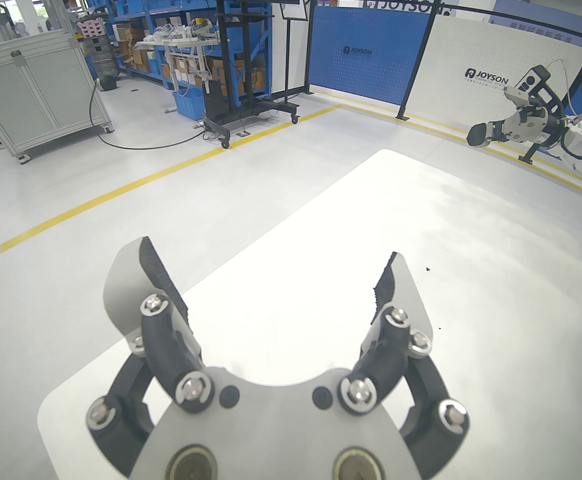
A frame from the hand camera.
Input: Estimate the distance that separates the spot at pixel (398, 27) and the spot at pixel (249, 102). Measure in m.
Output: Approximately 1.84 meters.
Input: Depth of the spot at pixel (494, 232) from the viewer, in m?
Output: Approximately 0.48 meters.
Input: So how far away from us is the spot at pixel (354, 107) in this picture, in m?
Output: Approximately 2.92 meters.
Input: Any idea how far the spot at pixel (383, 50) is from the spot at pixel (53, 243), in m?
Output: Approximately 3.67 meters.
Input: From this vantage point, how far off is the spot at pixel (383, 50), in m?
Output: Approximately 2.42 meters.
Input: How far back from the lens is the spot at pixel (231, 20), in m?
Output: Approximately 1.81 meters.
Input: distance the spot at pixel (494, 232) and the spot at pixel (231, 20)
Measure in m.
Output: Approximately 2.54 meters.
